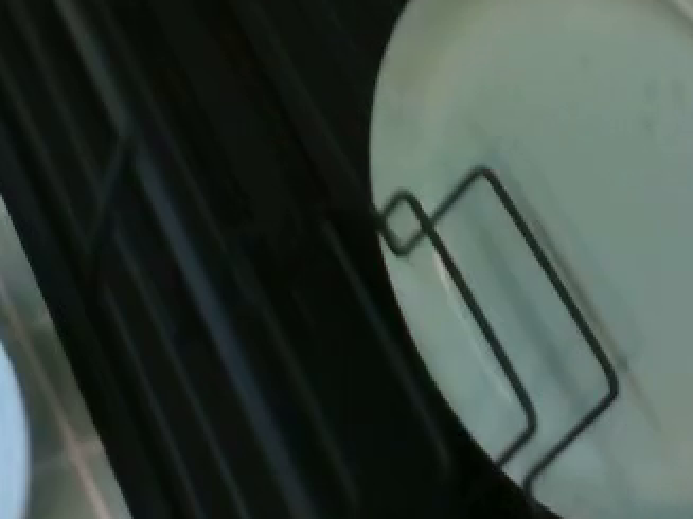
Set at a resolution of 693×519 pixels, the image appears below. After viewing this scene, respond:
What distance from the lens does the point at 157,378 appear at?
16.04 inches

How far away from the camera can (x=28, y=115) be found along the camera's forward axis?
43.8 centimetres

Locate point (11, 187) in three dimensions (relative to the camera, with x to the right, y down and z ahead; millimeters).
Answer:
(-113, -24, 431)

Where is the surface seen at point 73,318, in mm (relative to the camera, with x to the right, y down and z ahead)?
(-88, 19, 415)

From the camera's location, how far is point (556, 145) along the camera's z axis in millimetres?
388

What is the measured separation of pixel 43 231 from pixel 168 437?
8.2 cm

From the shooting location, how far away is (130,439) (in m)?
0.398

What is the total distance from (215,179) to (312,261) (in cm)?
4.6

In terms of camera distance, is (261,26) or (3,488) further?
(261,26)

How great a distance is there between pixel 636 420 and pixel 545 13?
0.403ft

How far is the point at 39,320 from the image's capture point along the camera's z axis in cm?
42.7

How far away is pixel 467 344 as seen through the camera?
423mm

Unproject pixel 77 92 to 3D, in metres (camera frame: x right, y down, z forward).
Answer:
(-0.094, -0.059, 0.445)

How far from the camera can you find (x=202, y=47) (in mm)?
476

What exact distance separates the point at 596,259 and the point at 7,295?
19.3cm

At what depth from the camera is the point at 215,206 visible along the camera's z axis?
0.447 metres

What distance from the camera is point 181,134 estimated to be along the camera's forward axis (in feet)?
1.498

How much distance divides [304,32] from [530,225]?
14.2 cm
